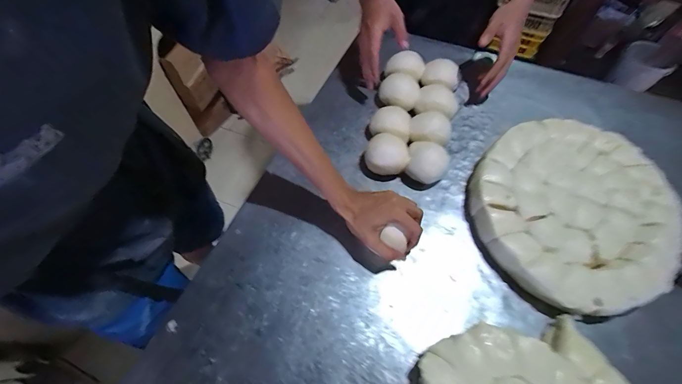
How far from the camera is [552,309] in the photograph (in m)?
0.43

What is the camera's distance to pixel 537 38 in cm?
138.3

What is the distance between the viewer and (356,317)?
1.435 feet

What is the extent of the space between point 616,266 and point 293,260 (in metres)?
0.47

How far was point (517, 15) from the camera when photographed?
0.62 meters

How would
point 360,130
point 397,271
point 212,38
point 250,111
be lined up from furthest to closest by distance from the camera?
point 360,130, point 397,271, point 250,111, point 212,38

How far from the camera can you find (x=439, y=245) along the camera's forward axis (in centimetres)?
49.6

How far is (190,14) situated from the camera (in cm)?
27.1

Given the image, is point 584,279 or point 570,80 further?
point 570,80

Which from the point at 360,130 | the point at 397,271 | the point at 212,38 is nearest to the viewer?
the point at 212,38

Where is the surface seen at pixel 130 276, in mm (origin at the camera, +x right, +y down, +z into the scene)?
(-335, 134, 485)

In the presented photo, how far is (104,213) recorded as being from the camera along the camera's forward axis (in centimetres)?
40.0

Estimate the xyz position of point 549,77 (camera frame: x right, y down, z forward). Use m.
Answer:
(0.453, -0.248, 0.663)

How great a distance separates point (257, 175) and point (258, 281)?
1.18 metres

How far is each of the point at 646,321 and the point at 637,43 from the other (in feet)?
5.21

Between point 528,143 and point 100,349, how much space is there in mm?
1568

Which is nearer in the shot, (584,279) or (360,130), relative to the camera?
(584,279)

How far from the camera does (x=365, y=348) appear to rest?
41.7cm

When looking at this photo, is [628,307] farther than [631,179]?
No

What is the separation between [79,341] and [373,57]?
4.784ft

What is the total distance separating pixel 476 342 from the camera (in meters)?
0.39

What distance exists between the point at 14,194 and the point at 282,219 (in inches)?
13.27

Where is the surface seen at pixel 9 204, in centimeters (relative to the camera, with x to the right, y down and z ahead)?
(-22.0, 0.8, 20.2)
